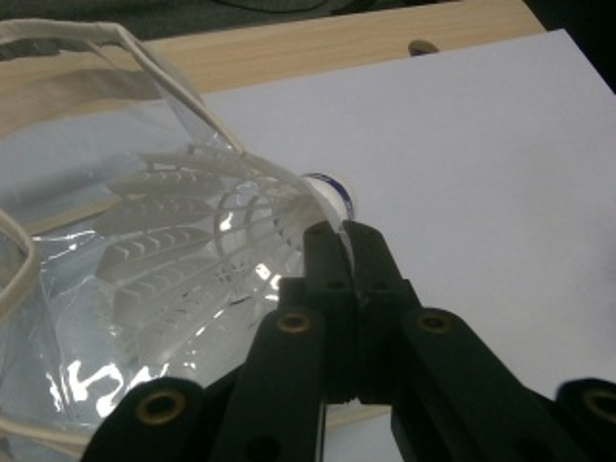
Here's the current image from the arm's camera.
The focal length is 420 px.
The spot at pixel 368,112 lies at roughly 18.9in from the camera.
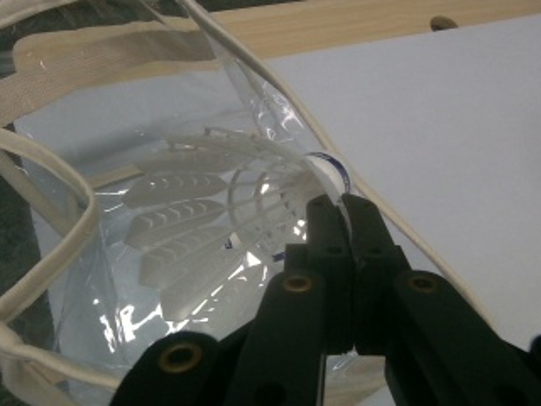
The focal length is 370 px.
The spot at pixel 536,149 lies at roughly 17.1in from the camera.
